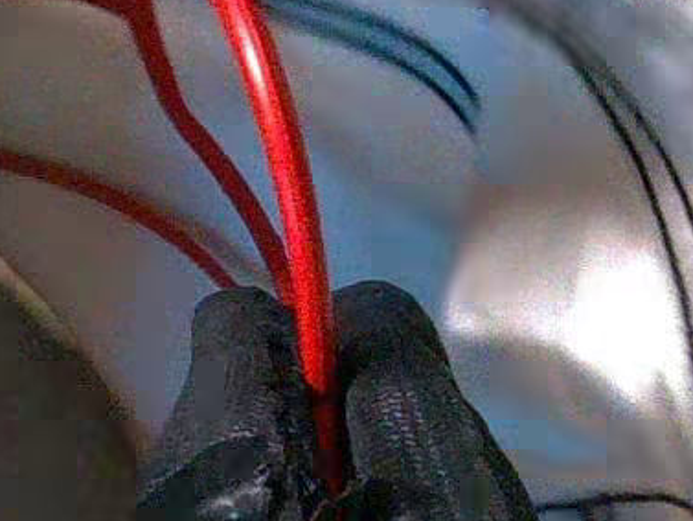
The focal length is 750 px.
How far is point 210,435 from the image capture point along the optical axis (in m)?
0.06

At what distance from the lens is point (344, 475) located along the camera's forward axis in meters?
0.08

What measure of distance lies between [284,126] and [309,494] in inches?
1.29

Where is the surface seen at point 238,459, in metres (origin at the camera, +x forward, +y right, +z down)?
(0.061, -0.009, 0.016)

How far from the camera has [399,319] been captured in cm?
7.6

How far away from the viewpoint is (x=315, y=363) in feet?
0.24

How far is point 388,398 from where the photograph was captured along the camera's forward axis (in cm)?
6.9

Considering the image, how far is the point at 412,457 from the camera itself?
0.06 meters

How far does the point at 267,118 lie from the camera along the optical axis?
6.7 centimetres

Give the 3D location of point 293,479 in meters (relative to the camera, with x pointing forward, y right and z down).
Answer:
(0.062, -0.005, 0.018)

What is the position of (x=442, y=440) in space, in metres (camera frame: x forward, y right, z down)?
(0.064, 0.008, 0.015)

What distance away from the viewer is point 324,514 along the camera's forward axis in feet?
0.21

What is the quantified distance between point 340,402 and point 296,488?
0.048 feet

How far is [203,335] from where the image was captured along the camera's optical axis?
0.07m
